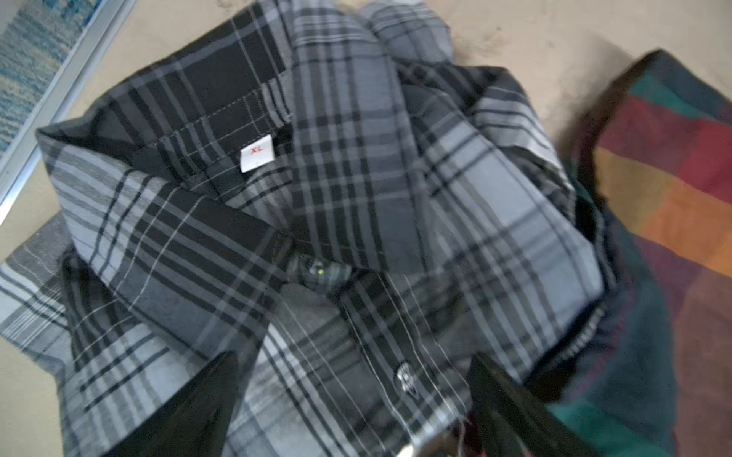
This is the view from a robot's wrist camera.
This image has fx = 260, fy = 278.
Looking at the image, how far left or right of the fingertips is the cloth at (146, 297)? About 0.098 m to the left.
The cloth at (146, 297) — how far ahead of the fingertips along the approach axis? Approx. 0.035 m.
